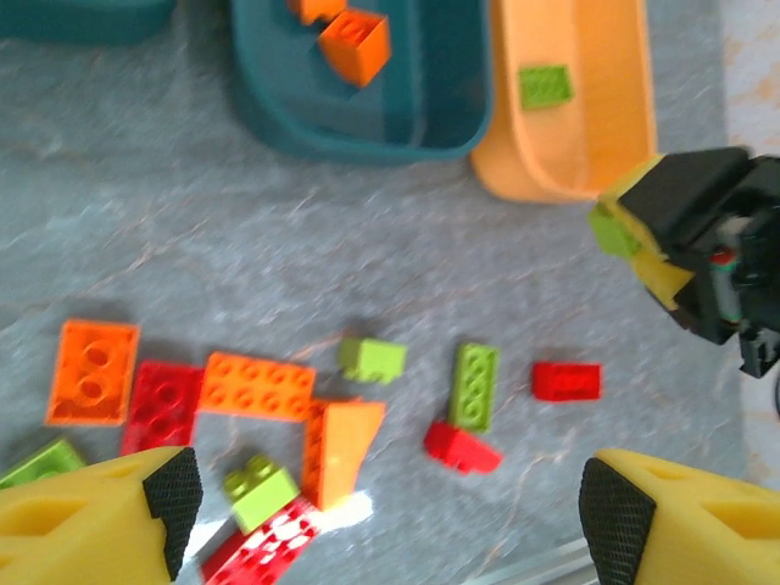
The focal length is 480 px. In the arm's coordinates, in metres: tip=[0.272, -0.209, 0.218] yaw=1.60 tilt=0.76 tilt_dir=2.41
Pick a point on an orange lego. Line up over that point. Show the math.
Orange lego: at (95, 360)
Spot straight below the gripper: (201, 383)
Gap right in the picture: about -0.049 m
Gap up in the picture: about 0.013 m
Picture right, in the arm's axes = (cos(yaw), sin(yaw)) = (cos(1.60), sin(1.60)) = (-0.029, 1.000)
Picture up, in the arm's axes = (-sin(yaw), cos(yaw)) = (-1.000, -0.029)
Move = gap right * picture right + gap up * picture up = -0.049 * (-0.029, 1.000) + 0.013 * (-1.000, -0.029) = (-0.012, -0.049) m
New position = tip + move = (0.272, -0.209) + (-0.012, -0.049) = (0.260, -0.258) m
Length of the move = sqrt((-0.012)^2 + (-0.049)^2) = 0.050 m
Lined up to begin with (within 0.02 m)? 0.050 >= 0.02, so no
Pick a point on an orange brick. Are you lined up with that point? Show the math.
Orange brick: at (245, 386)
Spot straight below the gripper: (201, 383)
Gap right in the picture: about 0.026 m
Gap up in the picture: about -0.005 m
Picture right, in the arm's axes = (cos(yaw), sin(yaw)) = (cos(1.60), sin(1.60)) = (-0.029, 1.000)
Picture up, in the arm's axes = (-sin(yaw), cos(yaw)) = (-1.000, -0.029)
Move = gap right * picture right + gap up * picture up = 0.026 * (-0.029, 1.000) + (-0.005) * (-1.000, -0.029) = (0.004, 0.026) m
New position = tip + move = (0.272, -0.209) + (0.004, 0.026) = (0.276, -0.183) m
Length of the move = sqrt(0.004^2 + 0.026^2) = 0.026 m
Lined up (within 0.02 m)? 0.026 >= 0.02, so no
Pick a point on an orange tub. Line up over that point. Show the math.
Orange tub: at (562, 152)
Spot straight below the gripper: (201, 383)
Gap right in the picture: about 0.309 m
Gap up in the picture: about 0.184 m
Picture right, in the arm's axes = (cos(yaw), sin(yaw)) = (cos(1.60), sin(1.60)) = (-0.029, 1.000)
Picture up, in the arm's axes = (-sin(yaw), cos(yaw)) = (-1.000, -0.029)
Move = gap right * picture right + gap up * picture up = 0.309 * (-0.029, 1.000) + 0.184 * (-1.000, -0.029) = (-0.193, 0.304) m
New position = tip + move = (0.272, -0.209) + (-0.193, 0.304) = (0.079, 0.095) m
Length of the move = sqrt((-0.193)^2 + 0.304^2) = 0.360 m
Lined up to begin with (within 0.02 m)? 0.360 >= 0.02, so no
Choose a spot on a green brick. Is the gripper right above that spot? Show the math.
Green brick: at (469, 401)
Spot straight below the gripper: (201, 383)
Gap right in the picture: about 0.191 m
Gap up in the picture: about -0.028 m
Picture right, in the arm's axes = (cos(yaw), sin(yaw)) = (cos(1.60), sin(1.60)) = (-0.029, 1.000)
Picture up, in the arm's axes = (-sin(yaw), cos(yaw)) = (-1.000, -0.029)
Move = gap right * picture right + gap up * picture up = 0.191 * (-0.029, 1.000) + (-0.028) * (-1.000, -0.029) = (0.022, 0.192) m
New position = tip + move = (0.272, -0.209) + (0.022, 0.192) = (0.294, -0.017) m
Length of the move = sqrt(0.022^2 + 0.192^2) = 0.193 m
Lined up (within 0.02 m)? 0.193 >= 0.02, so no
